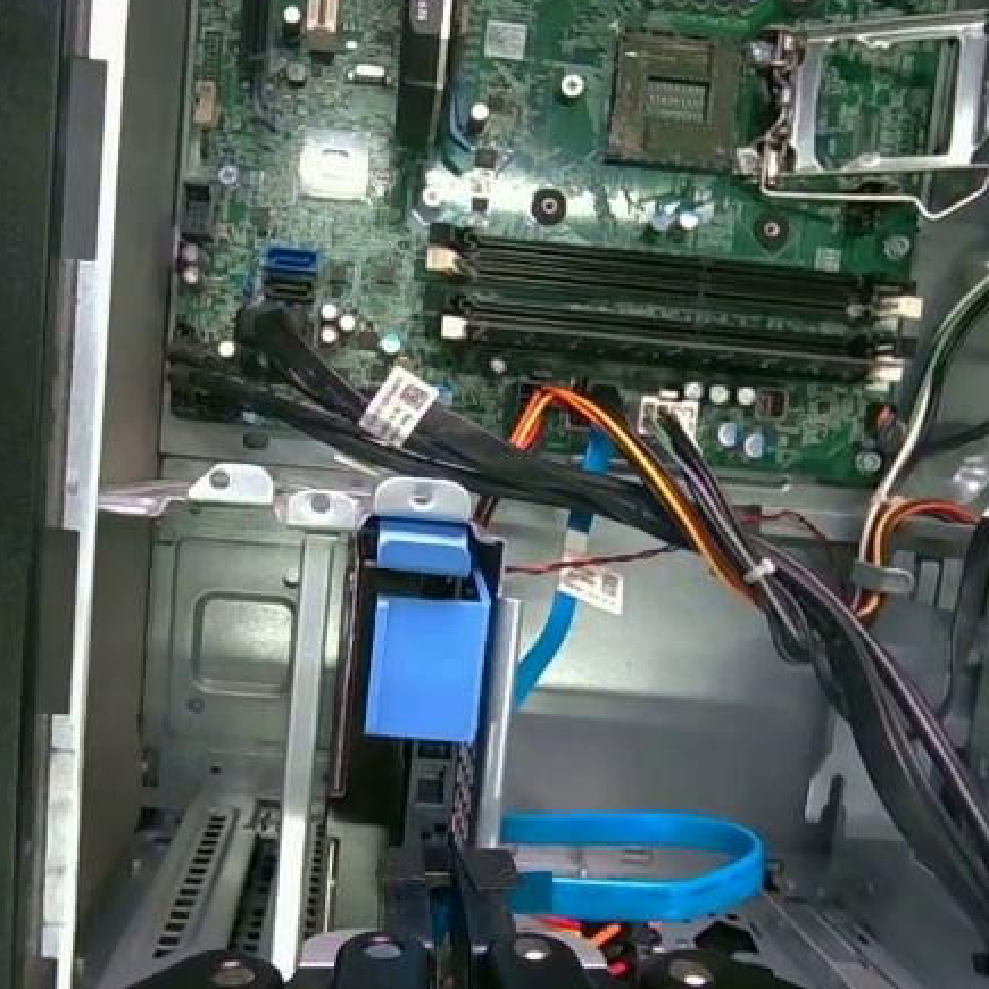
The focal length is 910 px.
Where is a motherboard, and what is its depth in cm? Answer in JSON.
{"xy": [492, 185], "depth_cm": 29.6}
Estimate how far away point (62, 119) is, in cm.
14.3
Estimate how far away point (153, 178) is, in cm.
25.6
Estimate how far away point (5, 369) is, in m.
0.14
